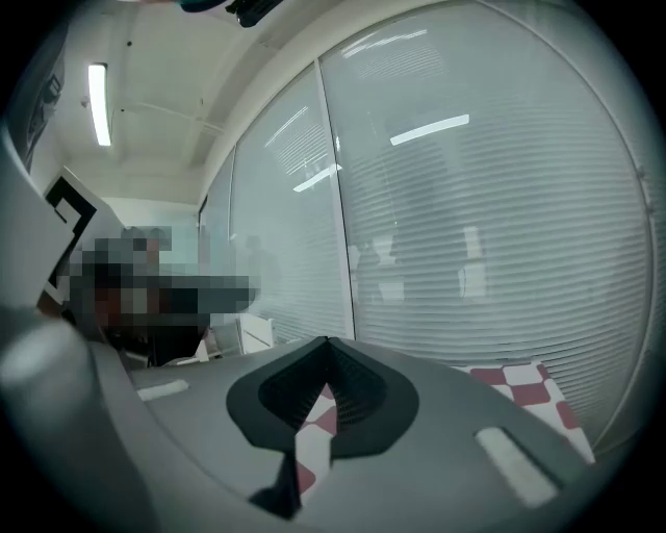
How far would I have to move to get from pixel 326,192 to pixel 367,213 in a straight line?
A: 7.6 inches
B: 4.1 inches
=> A
how about pixel 367,213, is it farther than 9.6 inches from the camera
A: No
B: Yes
=> B
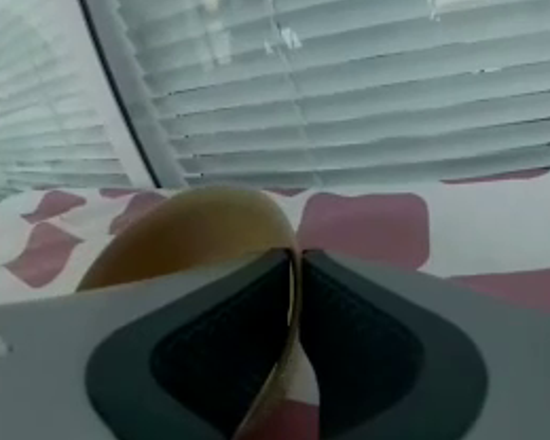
How far would I have to move to get from pixel 144,140 to pixel 265,77 in a straight line?
A: 5.6 inches
B: 10.6 inches
C: 20.1 inches
D: 38.0 inches
=> A
how about pixel 364,17, is it farther than 8.8 inches from the camera
A: No
B: Yes
=> A
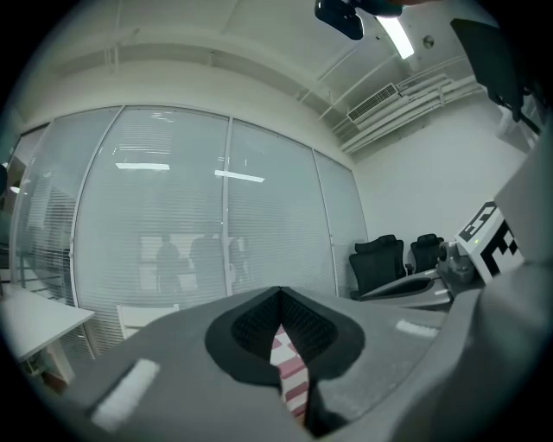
How far would I have to move to get from pixel 389,169 to pixel 344,215 in a straight line?
A: 94.8 inches
B: 52.1 inches
C: 28.7 inches
=> B
how about pixel 318,248, is it farther than 70 inches from the camera
A: Yes
B: No
=> B
